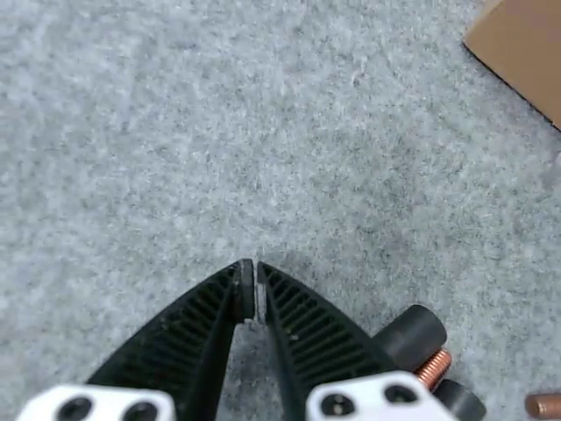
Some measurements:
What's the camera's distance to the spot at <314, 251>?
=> The camera is 0.152 m from the spot at <314, 251>.
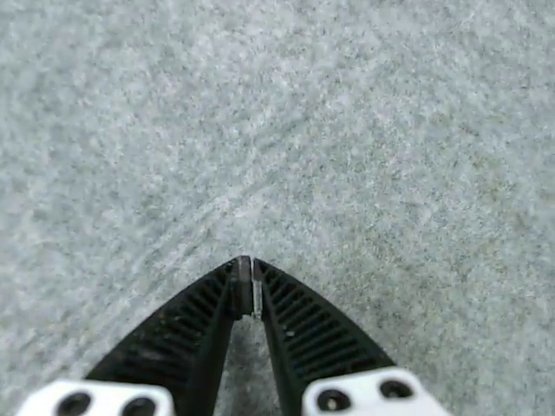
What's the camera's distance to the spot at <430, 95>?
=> The camera is 0.167 m from the spot at <430, 95>.
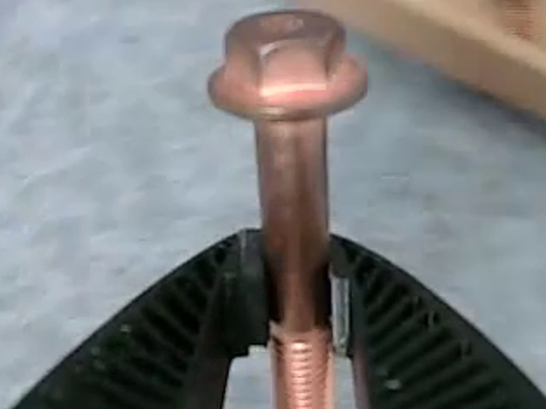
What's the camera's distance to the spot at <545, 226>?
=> The camera is 0.324 m from the spot at <545, 226>.
